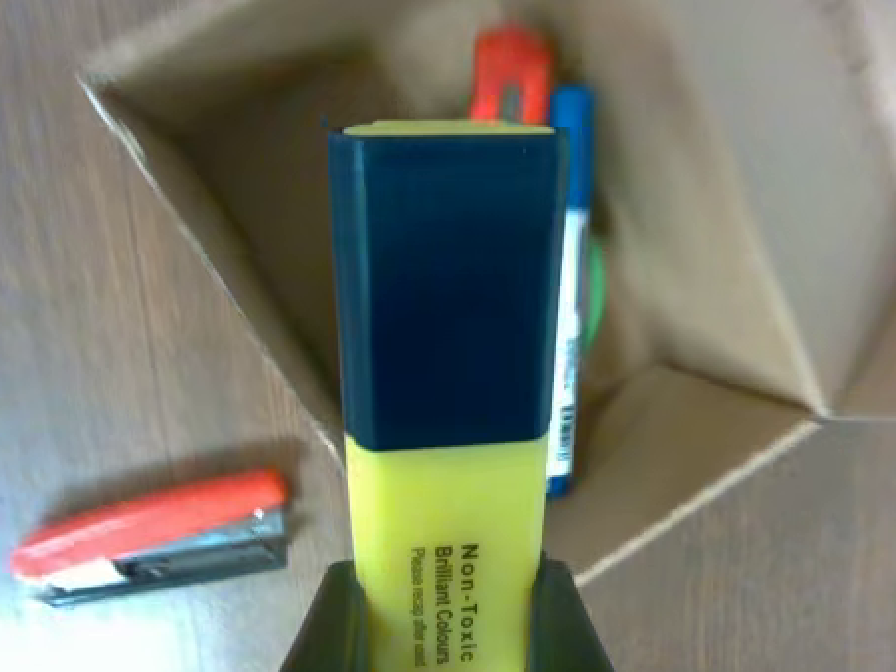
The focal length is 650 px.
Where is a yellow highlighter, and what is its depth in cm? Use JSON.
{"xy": [448, 187], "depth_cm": 6.3}
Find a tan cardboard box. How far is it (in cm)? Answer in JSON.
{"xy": [815, 160], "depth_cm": 23.1}
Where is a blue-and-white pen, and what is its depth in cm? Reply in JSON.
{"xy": [571, 98], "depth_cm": 21.6}
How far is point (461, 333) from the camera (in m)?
0.07
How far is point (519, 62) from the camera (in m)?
0.21
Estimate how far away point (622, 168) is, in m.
0.24
